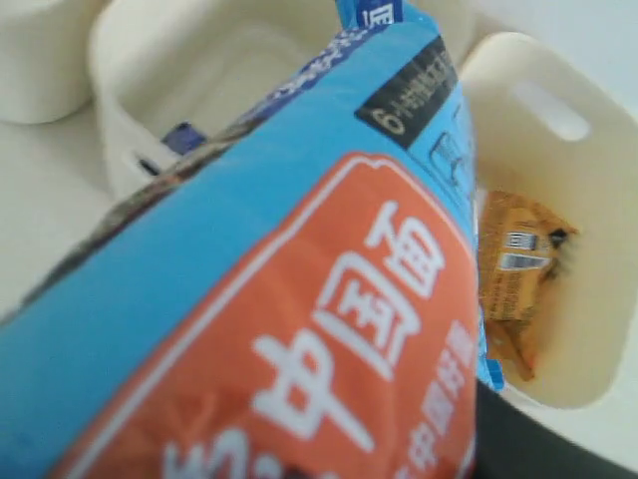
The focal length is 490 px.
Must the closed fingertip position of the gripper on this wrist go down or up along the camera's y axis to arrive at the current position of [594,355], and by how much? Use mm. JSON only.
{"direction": "down", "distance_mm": 53}

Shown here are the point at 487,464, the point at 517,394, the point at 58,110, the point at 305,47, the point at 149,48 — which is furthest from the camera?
the point at 305,47

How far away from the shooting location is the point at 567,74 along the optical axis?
36.9 cm

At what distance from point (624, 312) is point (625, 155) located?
0.13m

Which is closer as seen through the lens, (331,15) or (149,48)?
(149,48)

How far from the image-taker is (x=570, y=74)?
36.7 centimetres

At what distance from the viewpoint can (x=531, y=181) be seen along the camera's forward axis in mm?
440

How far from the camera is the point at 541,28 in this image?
0.36 m

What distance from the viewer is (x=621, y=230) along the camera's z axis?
1.183ft

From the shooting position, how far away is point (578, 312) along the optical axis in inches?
13.57

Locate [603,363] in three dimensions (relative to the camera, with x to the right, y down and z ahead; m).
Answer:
(0.171, 0.087, 0.296)

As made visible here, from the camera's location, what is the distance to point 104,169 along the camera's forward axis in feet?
1.23

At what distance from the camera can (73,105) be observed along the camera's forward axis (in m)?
0.36

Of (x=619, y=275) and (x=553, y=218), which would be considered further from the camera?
(x=553, y=218)

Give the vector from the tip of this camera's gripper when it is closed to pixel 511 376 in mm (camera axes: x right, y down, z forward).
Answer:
(134, 76, 218)

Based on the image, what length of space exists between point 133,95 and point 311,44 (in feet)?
0.60

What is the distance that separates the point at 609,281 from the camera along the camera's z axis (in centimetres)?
33.9

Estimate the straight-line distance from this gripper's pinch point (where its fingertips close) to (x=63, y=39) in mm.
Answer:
261

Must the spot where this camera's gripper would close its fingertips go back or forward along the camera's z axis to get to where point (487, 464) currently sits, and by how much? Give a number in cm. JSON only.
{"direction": "back", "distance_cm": 6.0}

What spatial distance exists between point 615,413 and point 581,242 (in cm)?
17.9

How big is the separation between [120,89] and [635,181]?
0.37m

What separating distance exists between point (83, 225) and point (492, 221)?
0.31 m

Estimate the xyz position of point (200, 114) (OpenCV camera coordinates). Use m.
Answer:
(-0.096, -0.086, 0.405)

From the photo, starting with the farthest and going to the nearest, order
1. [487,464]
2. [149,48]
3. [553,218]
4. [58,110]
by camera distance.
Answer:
[553,218], [58,110], [149,48], [487,464]

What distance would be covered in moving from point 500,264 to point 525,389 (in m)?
0.09

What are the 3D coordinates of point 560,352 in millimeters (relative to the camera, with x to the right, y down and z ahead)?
(163, 90, 332)

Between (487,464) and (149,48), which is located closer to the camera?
(487,464)
